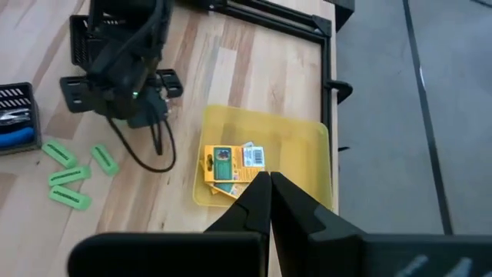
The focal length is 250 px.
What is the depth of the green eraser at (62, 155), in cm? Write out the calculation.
Actual span ≈ 6.3 cm
Endpoints: (45, 143), (76, 165)
Apparent span = √((76 − 45)² + (165 − 143)²) = 38 px
Depth = focal length × actual span / apparent span = 250 × 6.3 / 38 = 41.4 cm
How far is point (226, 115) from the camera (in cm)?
49.3
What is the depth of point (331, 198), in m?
0.475
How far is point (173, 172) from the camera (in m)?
0.467
